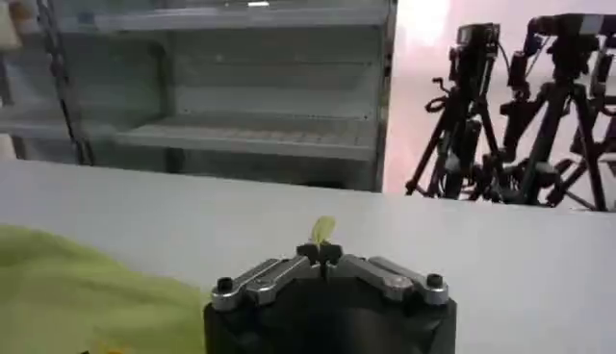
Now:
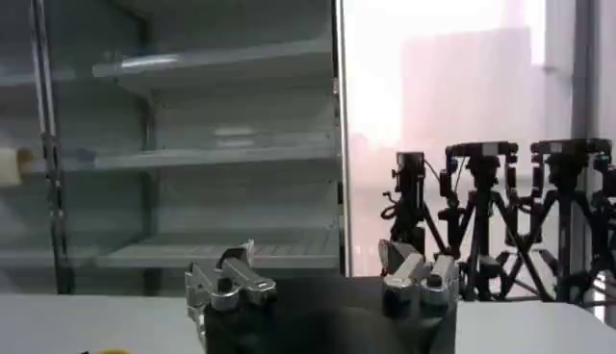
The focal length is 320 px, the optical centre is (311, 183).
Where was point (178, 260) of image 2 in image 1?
[201, 141]
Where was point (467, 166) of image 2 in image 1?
[549, 50]
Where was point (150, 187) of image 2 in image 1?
[164, 59]
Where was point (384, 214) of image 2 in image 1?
[429, 107]
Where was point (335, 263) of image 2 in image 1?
[369, 155]
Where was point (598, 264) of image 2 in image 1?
out of view
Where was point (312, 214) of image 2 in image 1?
[345, 102]
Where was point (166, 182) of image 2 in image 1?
[182, 56]
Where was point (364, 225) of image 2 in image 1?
[405, 116]
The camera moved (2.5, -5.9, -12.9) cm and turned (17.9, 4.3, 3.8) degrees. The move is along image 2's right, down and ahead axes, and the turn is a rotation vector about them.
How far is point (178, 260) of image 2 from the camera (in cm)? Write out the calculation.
Match in image 1: (201, 141)
Lens distortion: small
Without the rotation = (201, 141) rotated by (-17.9, -4.3, -3.8) degrees = (172, 251)
Shift in y = 251 − 260 = -9 px, too small to triangulate
Estimated depth ≈ 112.4 cm
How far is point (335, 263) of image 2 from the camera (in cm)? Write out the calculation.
Match in image 1: (369, 155)
Lens distortion: small
Without the rotation = (369, 155) rotated by (-17.9, -4.3, -3.8) degrees = (347, 253)
Shift in x = 347 − 335 = 12 px
Pixels from centre = 347 − 311 = 36 px
Depth = (focal length × move right − pixels from centre × move ahead) ÷ shift = (320 × 2.5 − 36 × (-12.9)) ÷ 12 = (800 − (-464.4)) ÷ 12 = 1264.4 ÷ 12 = 105.4 cm
